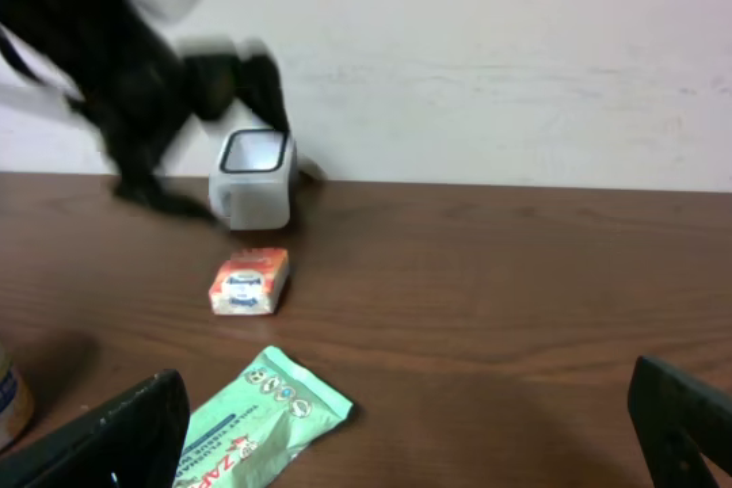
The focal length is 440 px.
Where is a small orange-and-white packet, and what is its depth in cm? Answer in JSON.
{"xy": [255, 271], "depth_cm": 36.5}
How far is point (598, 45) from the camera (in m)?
0.499
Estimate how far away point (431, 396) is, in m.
0.301
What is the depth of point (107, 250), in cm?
47.0
